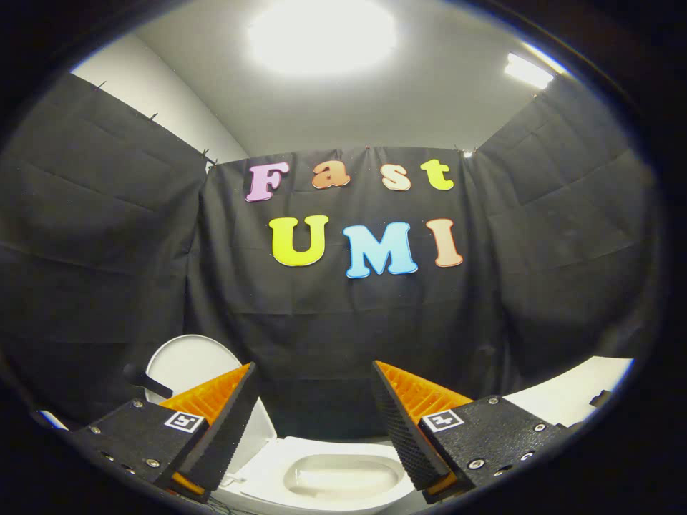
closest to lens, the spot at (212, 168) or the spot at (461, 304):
The spot at (461, 304)
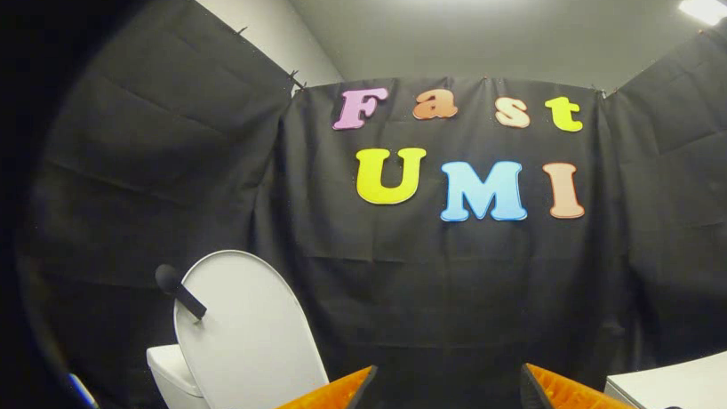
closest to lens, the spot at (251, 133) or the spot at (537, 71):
The spot at (251, 133)
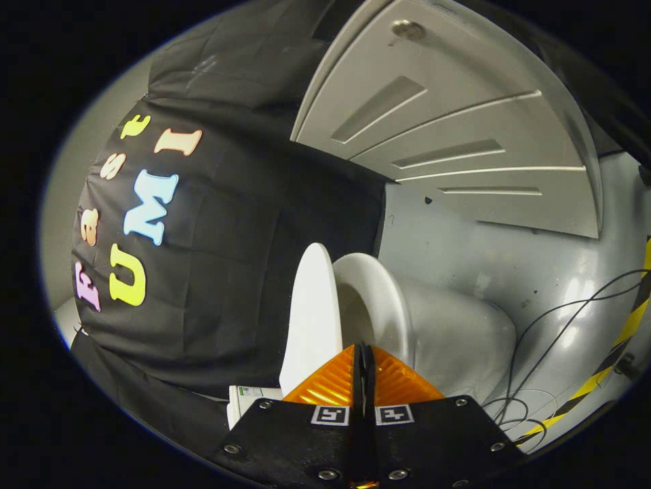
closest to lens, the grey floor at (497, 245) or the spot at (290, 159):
The grey floor at (497, 245)
